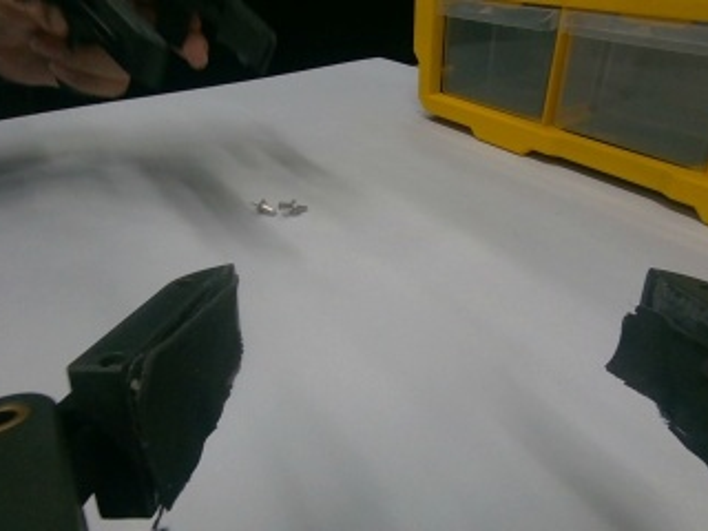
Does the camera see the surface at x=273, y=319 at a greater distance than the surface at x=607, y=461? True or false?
true
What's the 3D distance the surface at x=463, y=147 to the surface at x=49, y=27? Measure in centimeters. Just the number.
28.8
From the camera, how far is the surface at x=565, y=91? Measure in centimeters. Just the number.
34.2
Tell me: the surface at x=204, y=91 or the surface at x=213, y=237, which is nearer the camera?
surface at x=213, y=237
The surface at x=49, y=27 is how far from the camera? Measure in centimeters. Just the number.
26.8
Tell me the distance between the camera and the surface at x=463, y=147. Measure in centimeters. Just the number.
39.9
